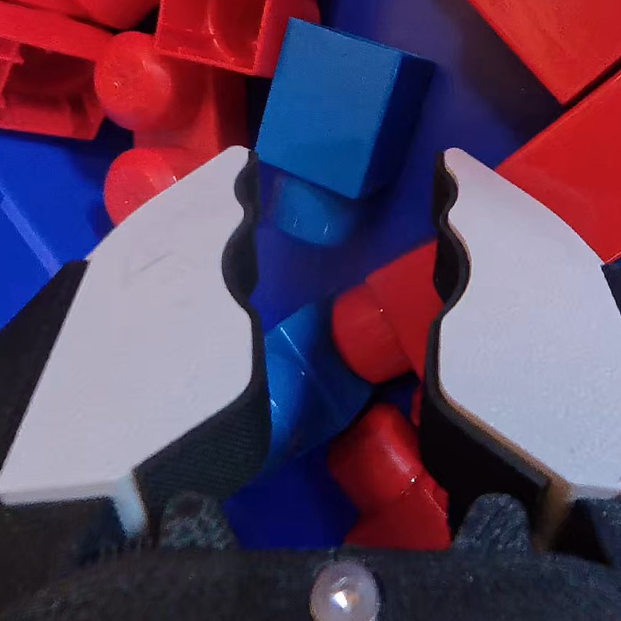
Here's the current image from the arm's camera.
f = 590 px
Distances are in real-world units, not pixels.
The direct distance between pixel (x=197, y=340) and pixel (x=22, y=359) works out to two centimetres.
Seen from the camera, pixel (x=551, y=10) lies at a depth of eleven centimetres.
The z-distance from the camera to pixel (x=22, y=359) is eight centimetres.
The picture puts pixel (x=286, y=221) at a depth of sixteen centimetres.
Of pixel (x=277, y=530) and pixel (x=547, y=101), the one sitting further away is pixel (x=277, y=530).
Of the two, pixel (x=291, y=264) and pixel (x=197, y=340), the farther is pixel (x=291, y=264).
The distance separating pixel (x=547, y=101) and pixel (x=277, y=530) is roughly thirteen centimetres.
